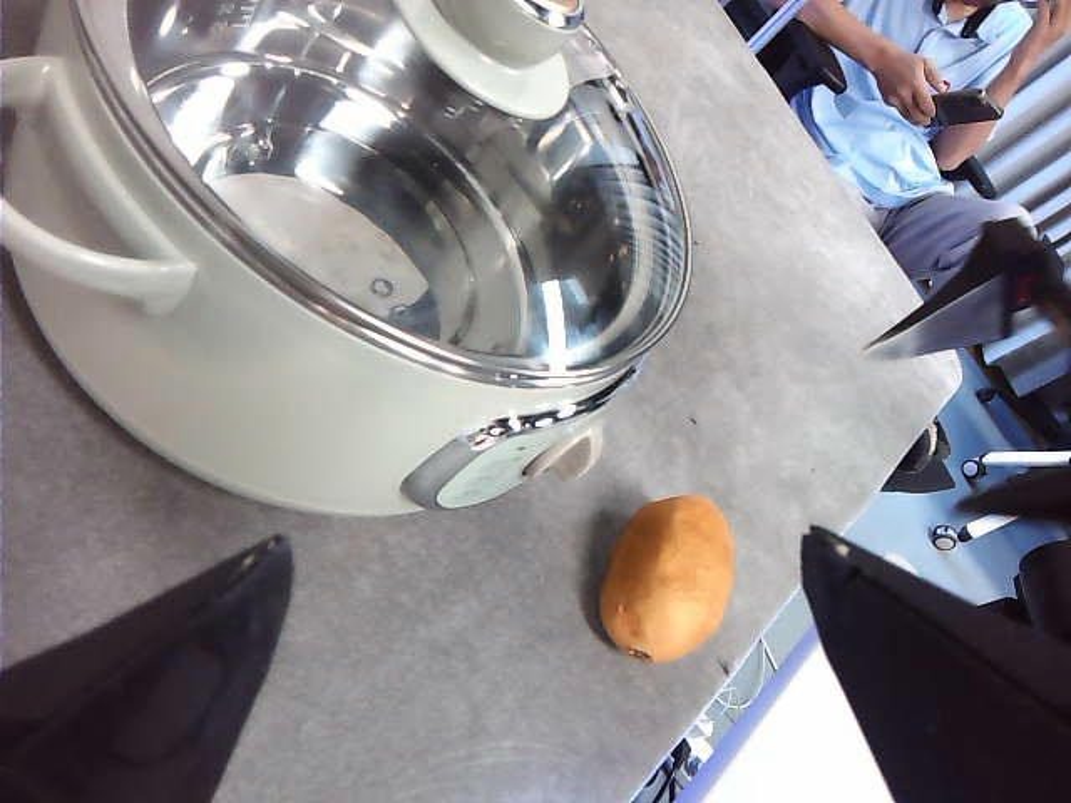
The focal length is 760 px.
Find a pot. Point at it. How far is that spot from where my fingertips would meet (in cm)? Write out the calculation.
Where the fingertips would meet: pixel (547, 555), depth ≈ 13.3 cm
Pot: pixel (288, 174), depth ≈ 39.2 cm
Forward = object depth - fingertip depth = 39.2 - 13.3 = 25.9 cm
Right of the fingertips ≈ -13.3 cm
Down from the fingertips ≈ -14.4 cm
Straight-line distance = √(forward² + right² + down²) = √(25.9² + (-13.3)² + (-14.4)²) = 32.5 cm
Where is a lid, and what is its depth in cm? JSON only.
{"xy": [507, 250], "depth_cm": 39.3}
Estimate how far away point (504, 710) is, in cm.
33.8
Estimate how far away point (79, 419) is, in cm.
28.9
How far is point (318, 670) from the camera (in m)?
0.09
